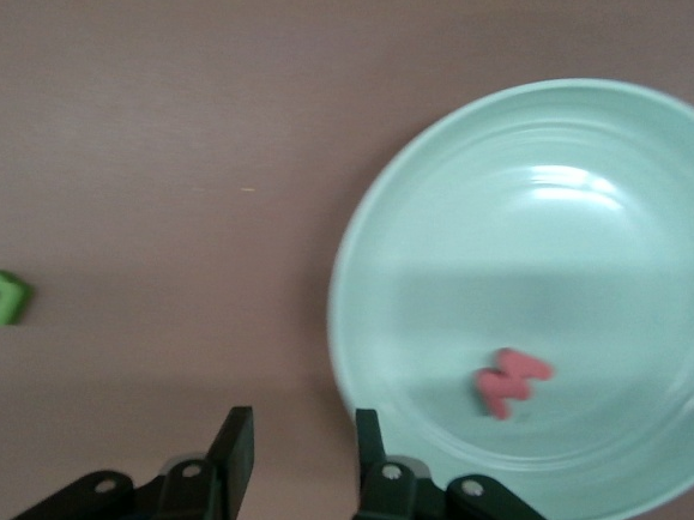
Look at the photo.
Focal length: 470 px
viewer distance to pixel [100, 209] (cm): 22.0
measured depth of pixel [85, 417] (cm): 23.2
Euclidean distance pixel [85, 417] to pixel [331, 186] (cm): 17.2
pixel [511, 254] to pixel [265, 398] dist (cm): 13.8
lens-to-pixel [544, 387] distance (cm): 22.5
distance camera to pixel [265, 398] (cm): 23.0
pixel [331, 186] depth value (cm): 21.9
